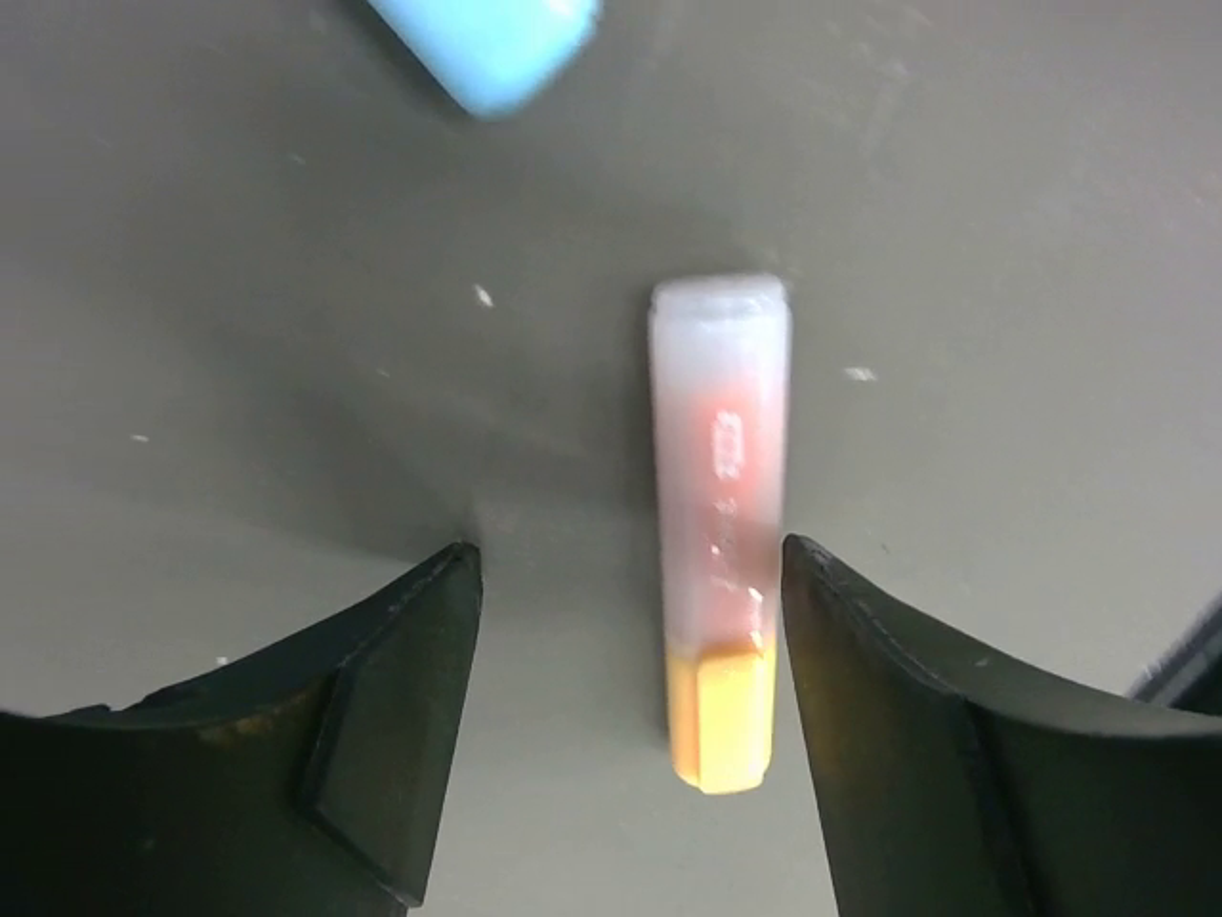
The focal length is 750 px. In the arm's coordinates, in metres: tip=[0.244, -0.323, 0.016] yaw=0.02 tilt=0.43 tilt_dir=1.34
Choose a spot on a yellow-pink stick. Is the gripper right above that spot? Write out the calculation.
Yellow-pink stick: pixel (720, 526)
Going straight down, the gripper lands at: (623, 548)
Error right in the picture: about 0.017 m
Error up in the picture: about 0.010 m
Picture right, in the arm's axes = (cos(yaw), sin(yaw)) = (cos(0.02), sin(0.02)) = (1.000, 0.020)
Picture up, in the arm's axes = (-sin(yaw), cos(yaw)) = (-0.020, 1.000)
Move = error right * picture right + error up * picture up = 0.017 * (1.000, 0.020) + 0.010 * (-0.020, 1.000) = (0.017, 0.010) m
New position = tip + move = (0.244, -0.323) + (0.017, 0.010) = (0.261, -0.313) m
Distance to move = sqrt(0.017^2 + 0.010^2) = 0.01972 m
Lined up (within 0.02 m)? 0.01972 < 0.02, so yes
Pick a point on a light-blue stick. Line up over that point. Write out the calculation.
Light-blue stick: pixel (489, 39)
Going straight down, the gripper lands at: (623, 548)
Error right in the picture: about -0.018 m
Error up in the picture: about 0.089 m
Picture right, in the arm's axes = (cos(yaw), sin(yaw)) = (cos(0.02), sin(0.02)) = (1.000, 0.020)
Picture up, in the arm's axes = (-sin(yaw), cos(yaw)) = (-0.020, 1.000)
Move = error right * picture right + error up * picture up = -0.018 * (1.000, 0.020) + 0.089 * (-0.020, 1.000) = (-0.020, 0.089) m
New position = tip + move = (0.244, -0.323) + (-0.020, 0.089) = (0.224, -0.234) m
Distance to move = sqrt((-0.020)^2 + 0.089^2) = 0.091 m
Lined up to begin with (within 0.02 m)? 0.091 >= 0.02, so no
